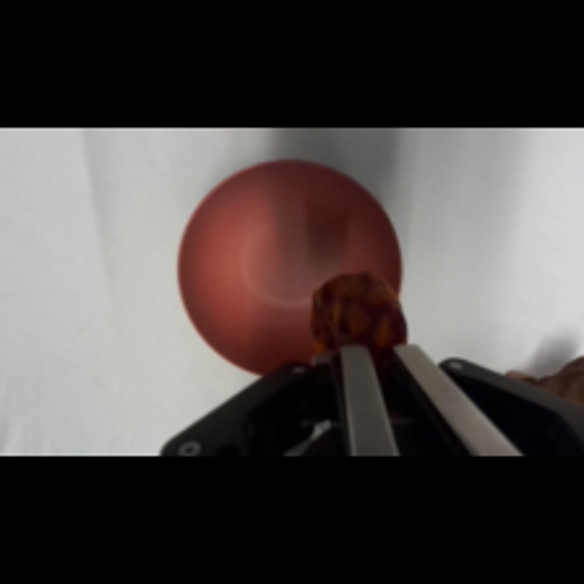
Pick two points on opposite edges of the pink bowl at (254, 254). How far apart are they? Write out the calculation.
Actual span: about 16.8 cm
Edges: (198, 327), (363, 191)
Span in the image = sqrt((363 - 198)^2 + (327 - 191)^2) = 214 px
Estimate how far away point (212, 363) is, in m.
0.328
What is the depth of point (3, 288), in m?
0.307
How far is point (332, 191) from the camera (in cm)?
24.7
